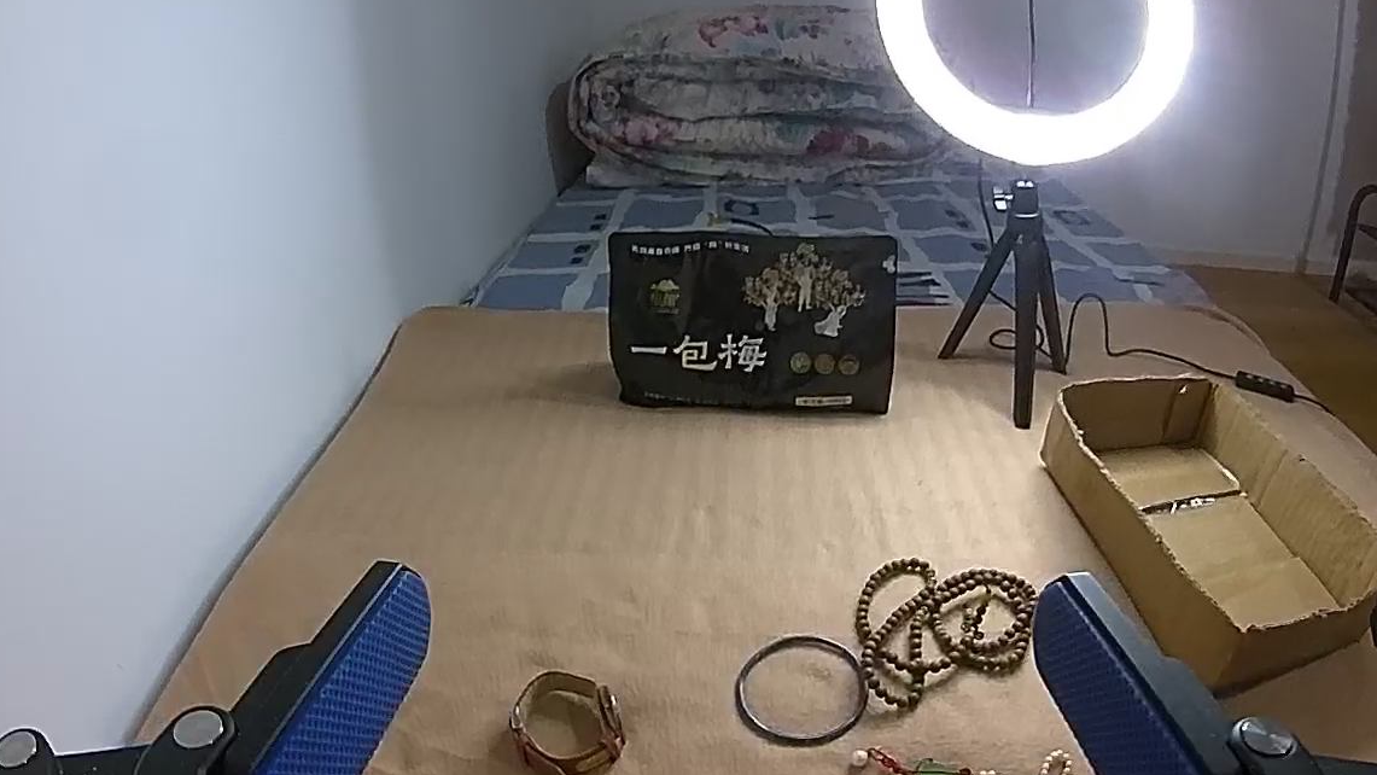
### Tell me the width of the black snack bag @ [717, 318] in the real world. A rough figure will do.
about 0.14 meters

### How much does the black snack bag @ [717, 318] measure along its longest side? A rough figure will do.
about 0.23 meters

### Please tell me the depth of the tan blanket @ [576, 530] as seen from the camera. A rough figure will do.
about 0.48 meters

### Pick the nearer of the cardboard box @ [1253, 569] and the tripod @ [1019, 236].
the cardboard box

